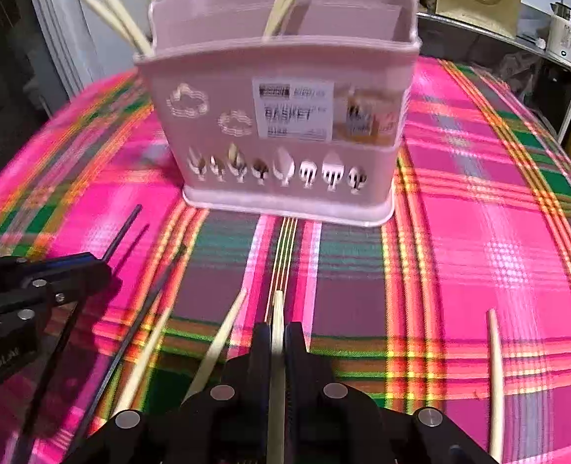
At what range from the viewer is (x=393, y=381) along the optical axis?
12.0cm

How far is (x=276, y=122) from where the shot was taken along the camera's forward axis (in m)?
0.146

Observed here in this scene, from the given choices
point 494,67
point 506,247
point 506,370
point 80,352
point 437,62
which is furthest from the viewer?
point 494,67

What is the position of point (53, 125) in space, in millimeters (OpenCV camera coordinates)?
(-387, -192, 382)

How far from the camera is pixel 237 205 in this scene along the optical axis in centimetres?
19.7

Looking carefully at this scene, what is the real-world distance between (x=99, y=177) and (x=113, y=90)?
0.285 m

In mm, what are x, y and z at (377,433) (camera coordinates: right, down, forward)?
(23, 48, 59)

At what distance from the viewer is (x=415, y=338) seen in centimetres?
13.2

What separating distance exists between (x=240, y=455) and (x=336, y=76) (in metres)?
0.141

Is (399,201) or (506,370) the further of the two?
(399,201)

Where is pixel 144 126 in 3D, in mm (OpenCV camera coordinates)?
(-155, -120, 300)

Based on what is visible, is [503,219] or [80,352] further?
[503,219]

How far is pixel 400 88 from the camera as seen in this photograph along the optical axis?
118 mm

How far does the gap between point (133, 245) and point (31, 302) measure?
9.8cm

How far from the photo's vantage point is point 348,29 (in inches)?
5.38

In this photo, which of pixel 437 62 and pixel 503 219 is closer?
pixel 503 219

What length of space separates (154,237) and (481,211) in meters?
0.225

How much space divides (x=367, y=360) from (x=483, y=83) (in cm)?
45.0

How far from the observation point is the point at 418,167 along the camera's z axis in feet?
0.706

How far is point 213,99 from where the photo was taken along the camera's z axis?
0.142 meters

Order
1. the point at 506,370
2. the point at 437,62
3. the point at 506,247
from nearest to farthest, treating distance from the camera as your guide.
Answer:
the point at 506,370 → the point at 506,247 → the point at 437,62

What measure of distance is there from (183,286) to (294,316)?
65 mm

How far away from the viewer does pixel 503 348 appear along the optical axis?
12.1 cm
